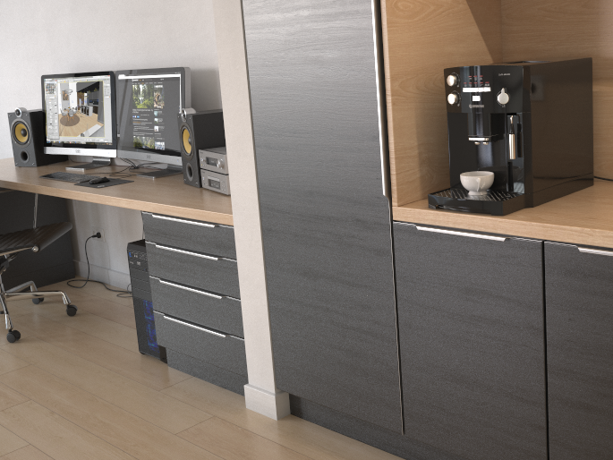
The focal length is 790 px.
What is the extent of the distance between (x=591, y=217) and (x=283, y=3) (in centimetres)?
116

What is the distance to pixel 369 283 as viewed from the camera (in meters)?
2.47

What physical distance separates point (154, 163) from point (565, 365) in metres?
2.78

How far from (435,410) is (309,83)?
107 centimetres

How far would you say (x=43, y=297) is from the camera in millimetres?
4638

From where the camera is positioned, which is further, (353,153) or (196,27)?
(196,27)

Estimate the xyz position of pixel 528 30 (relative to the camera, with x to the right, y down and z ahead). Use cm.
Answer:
(72, -65, 254)

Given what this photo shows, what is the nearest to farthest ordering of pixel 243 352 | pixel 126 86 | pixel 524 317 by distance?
pixel 524 317, pixel 243 352, pixel 126 86

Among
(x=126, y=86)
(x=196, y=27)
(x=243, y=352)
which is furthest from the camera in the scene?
(x=126, y=86)

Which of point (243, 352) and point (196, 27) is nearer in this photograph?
point (243, 352)

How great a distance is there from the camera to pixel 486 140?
2.19 m

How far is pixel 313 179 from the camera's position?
8.38 ft

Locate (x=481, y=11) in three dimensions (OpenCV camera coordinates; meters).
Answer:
(0.56, -0.71, 2.51)

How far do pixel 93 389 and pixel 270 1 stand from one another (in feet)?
5.89

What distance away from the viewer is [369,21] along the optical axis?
7.38ft

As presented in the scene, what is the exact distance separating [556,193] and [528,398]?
0.58 m

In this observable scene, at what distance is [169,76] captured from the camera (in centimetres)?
378

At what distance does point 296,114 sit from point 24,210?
285 cm

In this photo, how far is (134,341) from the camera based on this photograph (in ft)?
12.8

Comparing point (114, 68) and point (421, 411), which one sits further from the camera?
point (114, 68)

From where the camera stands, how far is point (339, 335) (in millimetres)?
2621

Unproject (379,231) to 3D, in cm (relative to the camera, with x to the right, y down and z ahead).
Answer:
(22, 0, 239)

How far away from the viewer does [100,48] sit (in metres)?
4.46
